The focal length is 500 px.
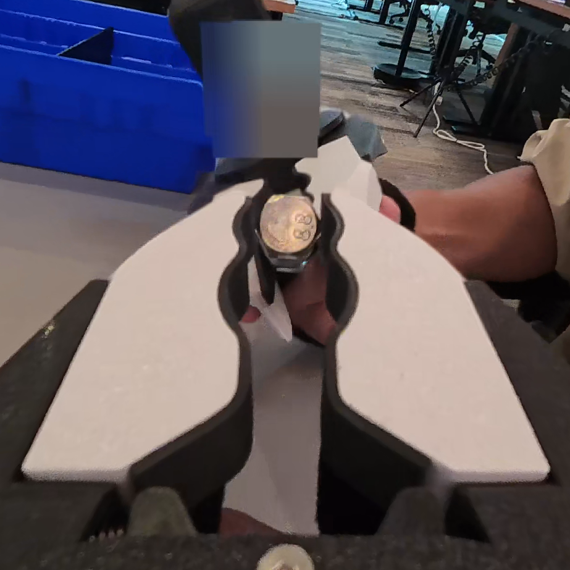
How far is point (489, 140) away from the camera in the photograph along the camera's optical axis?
9.902ft

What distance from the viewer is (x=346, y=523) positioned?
228 mm

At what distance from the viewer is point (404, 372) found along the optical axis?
7.8 centimetres

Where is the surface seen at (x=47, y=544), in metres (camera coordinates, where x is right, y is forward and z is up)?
(-0.026, 0.059, -0.028)

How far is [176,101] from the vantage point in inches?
14.32

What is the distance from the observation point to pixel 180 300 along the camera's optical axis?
0.091m

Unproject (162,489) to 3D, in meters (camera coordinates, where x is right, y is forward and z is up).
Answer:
(-0.015, 0.063, -0.024)

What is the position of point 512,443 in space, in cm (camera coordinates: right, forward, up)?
(3.0, 6.8, -2.0)

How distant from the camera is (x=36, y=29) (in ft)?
1.705

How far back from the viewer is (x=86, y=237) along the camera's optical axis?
0.356m

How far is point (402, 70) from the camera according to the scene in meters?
3.775

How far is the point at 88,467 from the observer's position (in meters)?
0.066
